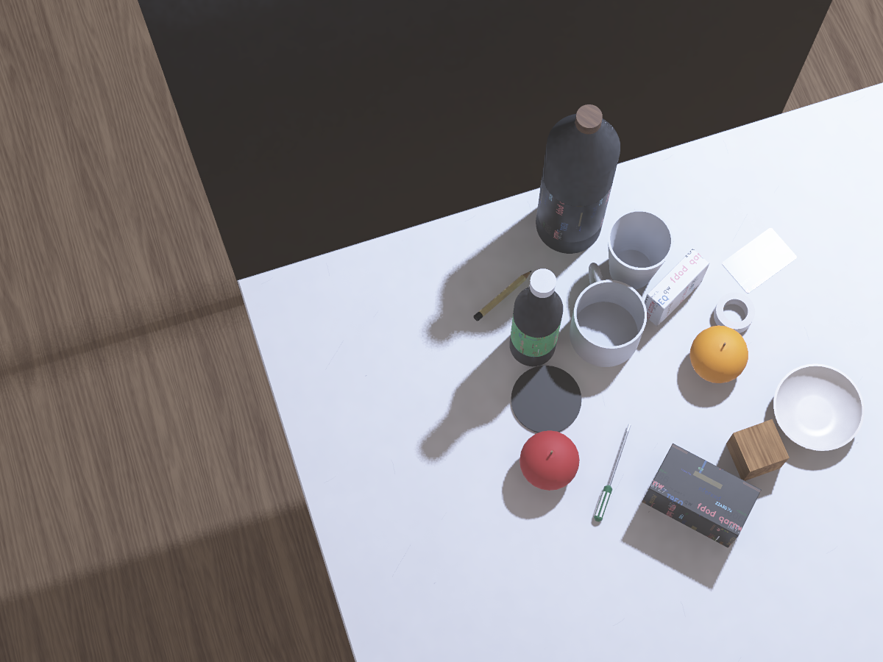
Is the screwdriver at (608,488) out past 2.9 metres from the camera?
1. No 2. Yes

1

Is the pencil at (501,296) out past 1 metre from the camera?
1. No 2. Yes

2

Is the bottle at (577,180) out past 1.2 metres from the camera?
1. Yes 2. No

1

